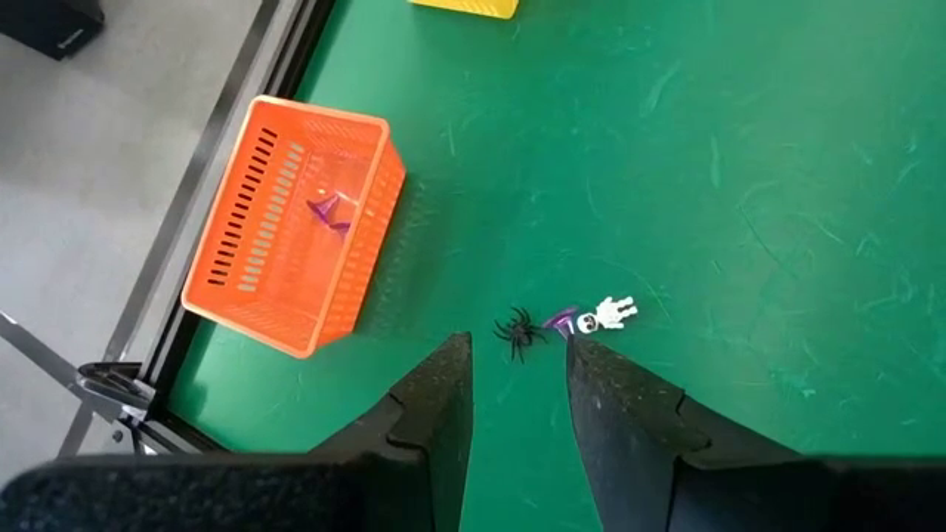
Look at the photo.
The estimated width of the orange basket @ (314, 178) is 11 cm.
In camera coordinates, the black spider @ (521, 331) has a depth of 30 cm.
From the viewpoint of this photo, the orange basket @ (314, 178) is 36 cm away.
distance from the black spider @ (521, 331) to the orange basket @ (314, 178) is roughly 20 cm
